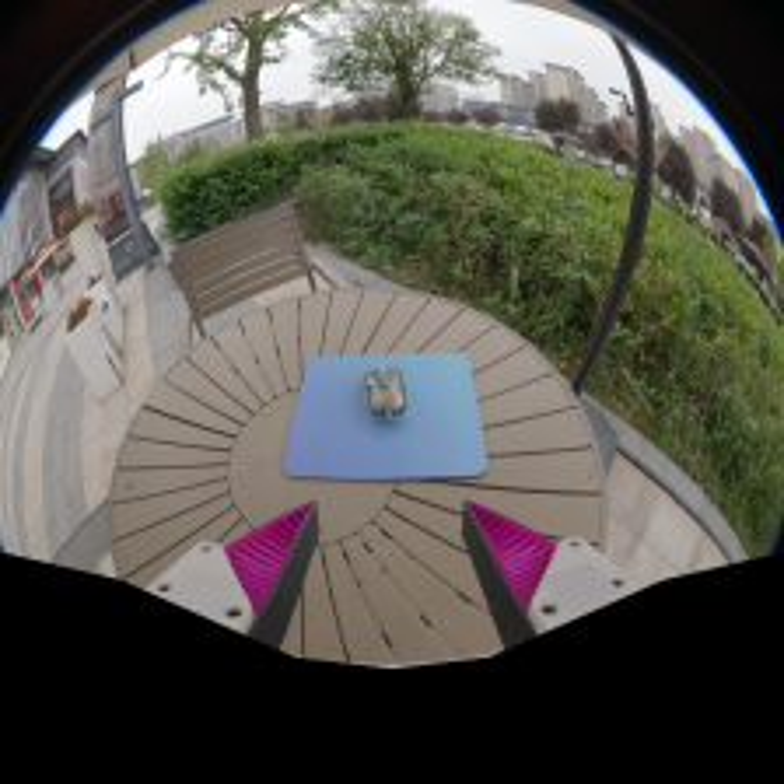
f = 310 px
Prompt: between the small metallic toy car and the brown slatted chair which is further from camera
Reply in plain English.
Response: The brown slatted chair sits farther back.

